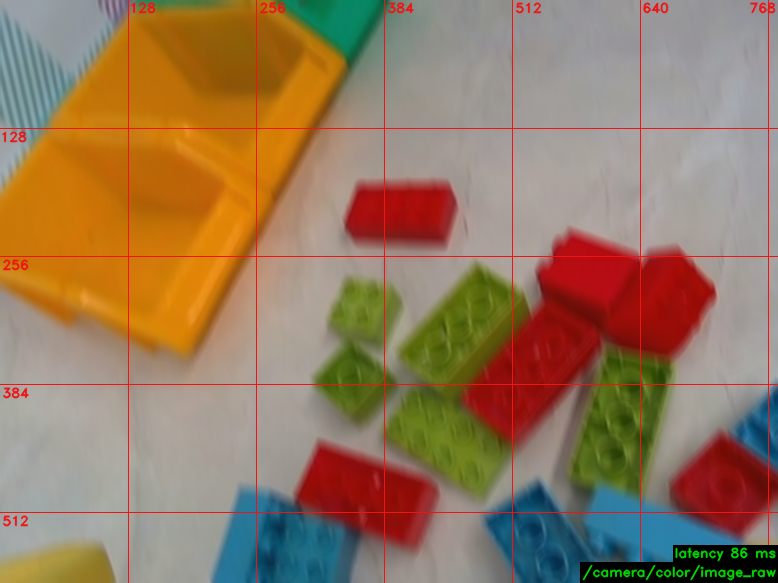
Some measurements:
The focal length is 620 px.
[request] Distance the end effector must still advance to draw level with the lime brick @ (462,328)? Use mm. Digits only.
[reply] 218
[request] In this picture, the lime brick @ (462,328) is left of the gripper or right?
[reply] right
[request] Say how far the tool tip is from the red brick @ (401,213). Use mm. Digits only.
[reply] 299
